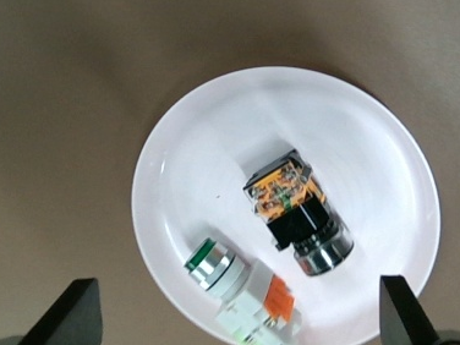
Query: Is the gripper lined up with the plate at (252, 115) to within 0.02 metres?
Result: no
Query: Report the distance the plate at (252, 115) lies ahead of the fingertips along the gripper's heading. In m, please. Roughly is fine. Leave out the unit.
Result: 0.12
